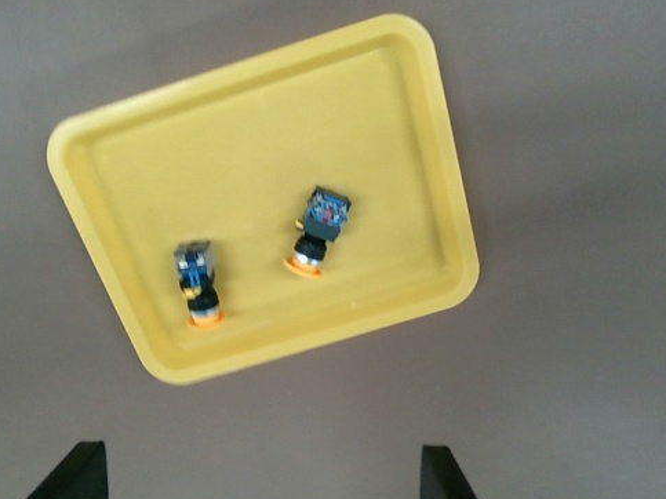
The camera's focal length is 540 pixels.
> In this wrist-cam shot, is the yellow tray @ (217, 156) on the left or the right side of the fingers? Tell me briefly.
Relative to my fingers, the yellow tray @ (217, 156) is on my left.
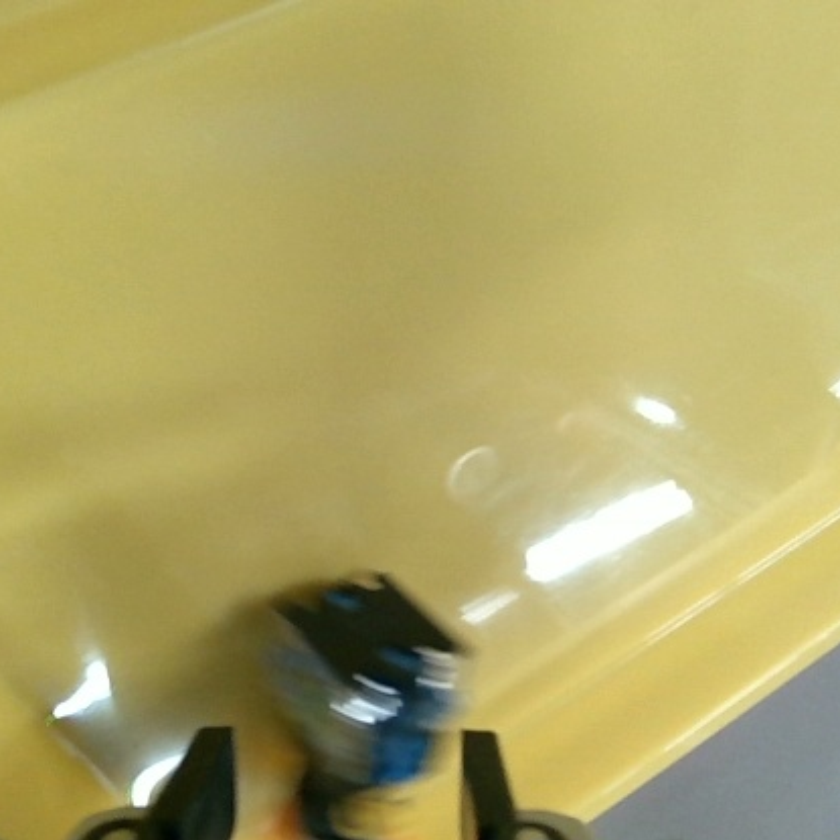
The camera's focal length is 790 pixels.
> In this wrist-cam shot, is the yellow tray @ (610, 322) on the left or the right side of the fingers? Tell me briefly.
Relative to my fingers, the yellow tray @ (610, 322) is on my right.
